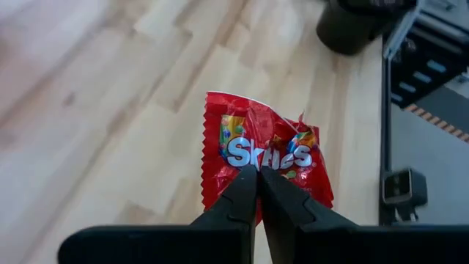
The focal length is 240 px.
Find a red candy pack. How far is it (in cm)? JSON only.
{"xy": [253, 138], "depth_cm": 10.3}
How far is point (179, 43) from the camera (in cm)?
38.8
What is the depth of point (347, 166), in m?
0.36
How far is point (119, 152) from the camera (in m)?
0.29
